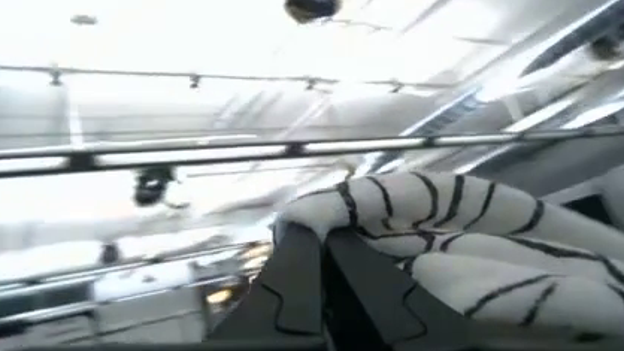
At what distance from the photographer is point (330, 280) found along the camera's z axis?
88mm

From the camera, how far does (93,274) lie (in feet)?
12.257

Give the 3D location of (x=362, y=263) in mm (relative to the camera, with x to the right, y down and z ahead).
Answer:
(8, 15, 84)

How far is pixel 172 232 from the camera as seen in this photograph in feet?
13.337

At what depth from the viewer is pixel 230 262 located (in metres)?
4.146

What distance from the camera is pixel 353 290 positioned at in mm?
76

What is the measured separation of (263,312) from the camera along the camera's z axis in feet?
0.216

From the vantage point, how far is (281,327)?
2.44 inches

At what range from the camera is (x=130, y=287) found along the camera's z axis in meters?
3.803

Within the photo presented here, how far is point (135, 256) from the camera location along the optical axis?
3881mm
